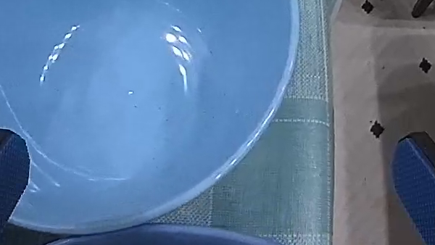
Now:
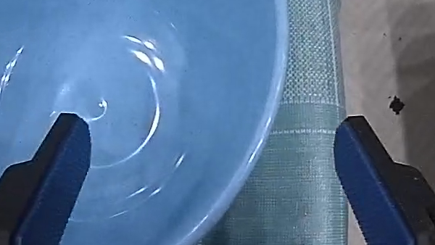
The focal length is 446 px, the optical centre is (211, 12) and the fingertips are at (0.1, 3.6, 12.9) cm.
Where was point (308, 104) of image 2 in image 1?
[304, 99]
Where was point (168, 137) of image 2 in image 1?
[192, 114]
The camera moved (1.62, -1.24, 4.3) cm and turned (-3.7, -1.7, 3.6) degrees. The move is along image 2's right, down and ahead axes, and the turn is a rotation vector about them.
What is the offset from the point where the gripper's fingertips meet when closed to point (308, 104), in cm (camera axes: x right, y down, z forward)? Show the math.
Match in image 1: (304, 99)
Lens distortion: small
With the camera's turn undone = (304, 99) rotated by (3.7, 1.7, -3.6) degrees = (321, 64)
Shift in y = 64 − 104 = -40 px
Pixels from centre = 64 − 12 = 52 px
Depth = (focal length × move down − pixels from centre × move ahead) ÷ shift = (446 × (-1.24) − 52 × 4.3) ÷ (-40) = (-553.04 − 223.6) ÷ (-40) = -776.64 ÷ (-40) = 19.4 cm
Right of the camera = (x − centre x) × depth ÷ focal length = (308 − 211) × 19.4 ÷ 446 = 4.2 cm
Down from the camera = (y − centre y) × depth ÷ focal length = (104 − 12) × 19.4 ÷ 446 = 4.0 cm
Offset = (right, down, depth) − fingertips = (4.2, 4.0, 19.4) − (0.1, 3.6, 12.9) = (4.1, 0.4, 6.5) cm
Between the fingers? no
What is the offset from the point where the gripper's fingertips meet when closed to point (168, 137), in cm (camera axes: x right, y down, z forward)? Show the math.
Match in image 1: (192, 114)
Lens distortion: small
With the camera's turn undone = (192, 114) rotated by (3.7, 1.7, -3.6) degrees = (211, 85)
Shift in y = 85 − 137 = -52 px
Pixels from centre = 85 − 12 = 73 px
Depth = (focal length × move down − pixels from centre × move ahead) ÷ shift = (446 × (-1.24) − 73 × 4.3) ÷ (-52) = (-553.04 − 313.9) ÷ (-52) = -866.94 ÷ (-52) = 16.7 cm
Right of the camera = (x − centre x) × depth ÷ focal length = (168 − 211) × 16.7 ÷ 446 = -1.6 cm
Down from the camera = (y − centre y) × depth ÷ focal length = (137 − 12) × 16.7 ÷ 446 = 4.7 cm
Offset = (right, down, depth) − fingertips = (-1.6, 4.7, 16.7) − (0.1, 3.6, 12.9) = (-1.7, 1.1, 3.8) cm
Between the fingers? no
